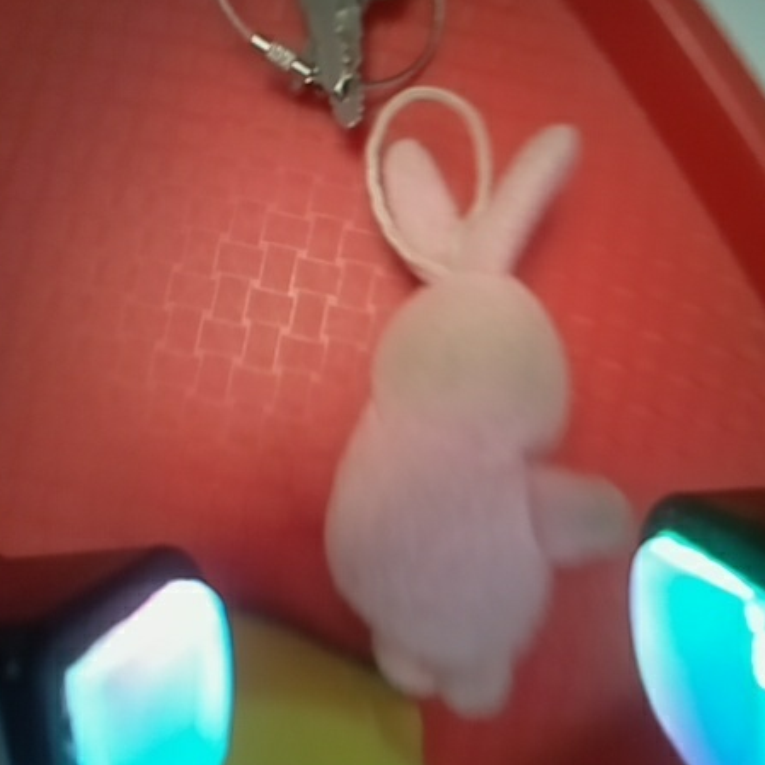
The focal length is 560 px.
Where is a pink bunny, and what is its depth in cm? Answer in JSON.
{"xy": [450, 479], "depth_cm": 8.5}
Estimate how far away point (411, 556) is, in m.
0.086
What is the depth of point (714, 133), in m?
0.118
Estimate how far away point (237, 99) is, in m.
0.116
